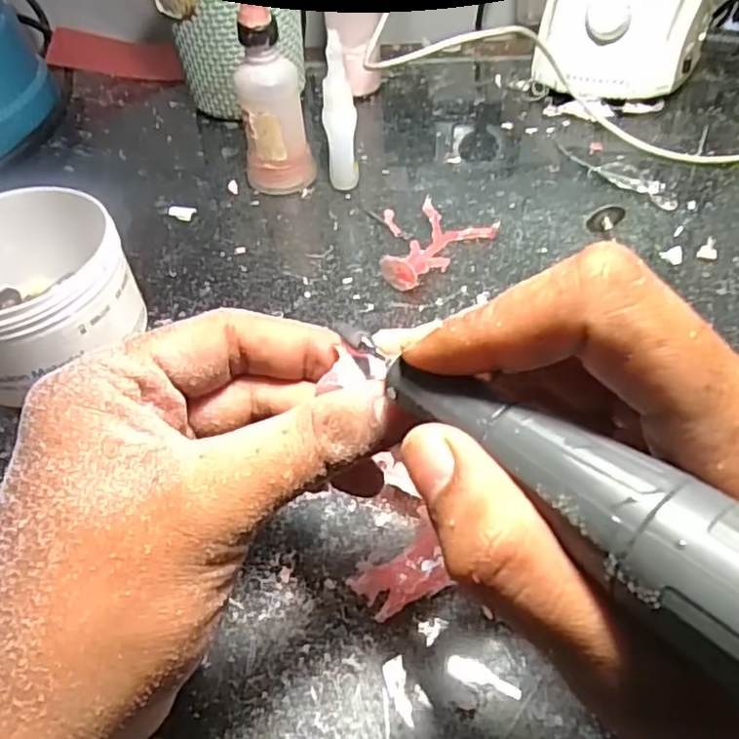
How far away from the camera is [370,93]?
1.593 ft

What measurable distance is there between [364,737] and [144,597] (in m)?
0.103

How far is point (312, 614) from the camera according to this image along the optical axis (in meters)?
0.232

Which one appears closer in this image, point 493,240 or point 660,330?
point 660,330

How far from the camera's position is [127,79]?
1.731 feet

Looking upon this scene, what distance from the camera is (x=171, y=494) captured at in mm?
150

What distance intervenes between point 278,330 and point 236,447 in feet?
0.134

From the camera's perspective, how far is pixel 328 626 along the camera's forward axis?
9.01 inches

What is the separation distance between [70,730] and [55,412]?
0.235ft

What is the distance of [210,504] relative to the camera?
15.0cm

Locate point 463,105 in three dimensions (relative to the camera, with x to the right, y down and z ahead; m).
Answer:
(0.068, -0.192, 0.471)

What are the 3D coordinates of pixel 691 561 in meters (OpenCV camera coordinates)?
(0.052, 0.031, 0.104)

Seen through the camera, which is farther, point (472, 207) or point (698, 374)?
point (472, 207)

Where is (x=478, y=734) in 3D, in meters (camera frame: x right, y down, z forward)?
(0.034, 0.115, 0.205)

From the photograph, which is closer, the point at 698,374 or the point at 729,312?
the point at 698,374

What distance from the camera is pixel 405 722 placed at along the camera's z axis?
207 millimetres

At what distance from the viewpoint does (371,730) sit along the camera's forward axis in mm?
207

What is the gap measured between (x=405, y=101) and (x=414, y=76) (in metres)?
0.041

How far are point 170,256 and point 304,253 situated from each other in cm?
7.8

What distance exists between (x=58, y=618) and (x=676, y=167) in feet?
1.360

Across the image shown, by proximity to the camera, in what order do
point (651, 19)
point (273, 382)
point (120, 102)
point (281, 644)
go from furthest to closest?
point (120, 102) → point (651, 19) → point (281, 644) → point (273, 382)

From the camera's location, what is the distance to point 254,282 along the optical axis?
14.00 inches

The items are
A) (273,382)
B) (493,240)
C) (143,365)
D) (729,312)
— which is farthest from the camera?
(493,240)
